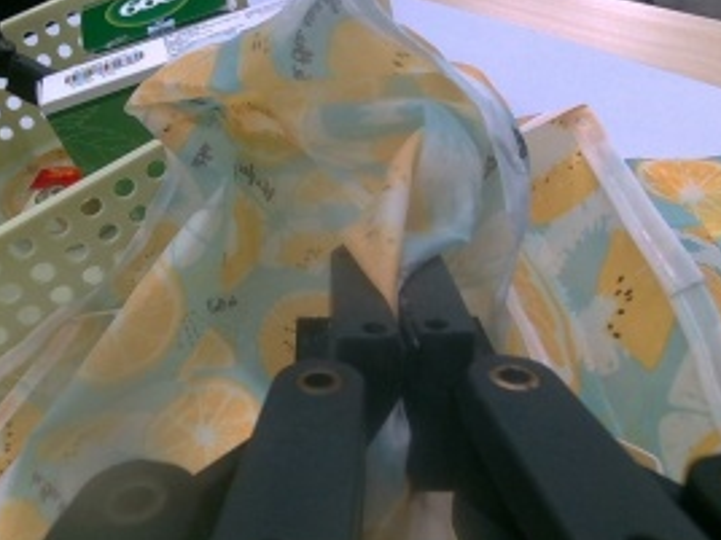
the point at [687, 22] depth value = 41 centimetres.
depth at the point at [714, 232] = 26 centimetres.
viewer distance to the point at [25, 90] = 30 centimetres.
